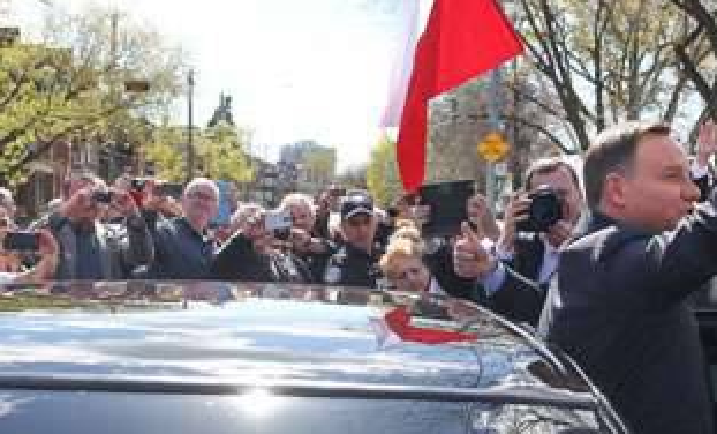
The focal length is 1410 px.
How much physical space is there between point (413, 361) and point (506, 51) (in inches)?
193

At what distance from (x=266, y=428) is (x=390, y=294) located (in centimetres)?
116

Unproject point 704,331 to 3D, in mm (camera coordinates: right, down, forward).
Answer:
(938, 309, 3812)

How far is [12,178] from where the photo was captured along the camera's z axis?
48644 millimetres

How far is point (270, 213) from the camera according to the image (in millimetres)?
9950

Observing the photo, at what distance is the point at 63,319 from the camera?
9.04 feet

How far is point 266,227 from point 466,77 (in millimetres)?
1811

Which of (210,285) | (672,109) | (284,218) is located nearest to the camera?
(210,285)

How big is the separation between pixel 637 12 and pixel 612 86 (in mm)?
2240

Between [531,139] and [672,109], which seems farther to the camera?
[531,139]

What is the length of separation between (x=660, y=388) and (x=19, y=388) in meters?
1.55

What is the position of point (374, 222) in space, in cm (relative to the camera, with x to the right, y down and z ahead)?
(11, 4, 933)

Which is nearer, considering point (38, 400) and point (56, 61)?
point (38, 400)

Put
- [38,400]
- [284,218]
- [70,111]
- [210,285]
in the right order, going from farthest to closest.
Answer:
1. [70,111]
2. [284,218]
3. [210,285]
4. [38,400]

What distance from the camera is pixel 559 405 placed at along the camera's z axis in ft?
7.91

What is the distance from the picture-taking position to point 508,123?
43.1 metres

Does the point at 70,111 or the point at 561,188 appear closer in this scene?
the point at 561,188

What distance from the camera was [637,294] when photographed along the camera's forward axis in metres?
3.19

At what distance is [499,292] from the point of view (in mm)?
4905

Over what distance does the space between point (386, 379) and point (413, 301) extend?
86cm

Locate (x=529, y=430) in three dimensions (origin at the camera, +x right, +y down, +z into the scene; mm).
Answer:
(284, 354, 2346)

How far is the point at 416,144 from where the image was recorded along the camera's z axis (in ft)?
24.1

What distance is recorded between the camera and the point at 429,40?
756 cm
